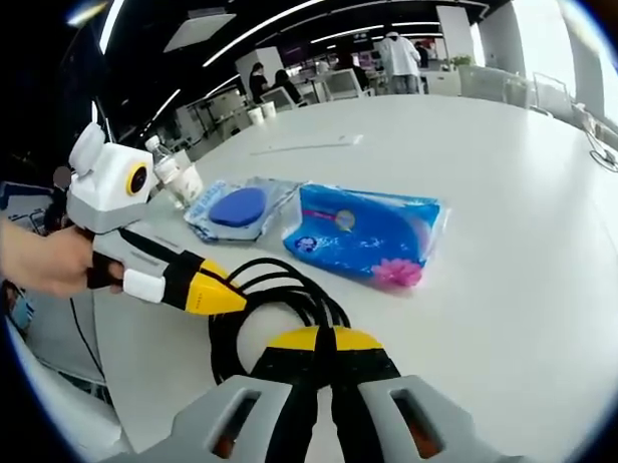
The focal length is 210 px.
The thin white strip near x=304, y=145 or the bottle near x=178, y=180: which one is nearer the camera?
The bottle
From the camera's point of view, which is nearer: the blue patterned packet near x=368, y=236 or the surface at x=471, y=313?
The surface at x=471, y=313
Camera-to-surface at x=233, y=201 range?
306 millimetres
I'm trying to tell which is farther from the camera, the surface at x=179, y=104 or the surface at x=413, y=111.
The surface at x=179, y=104
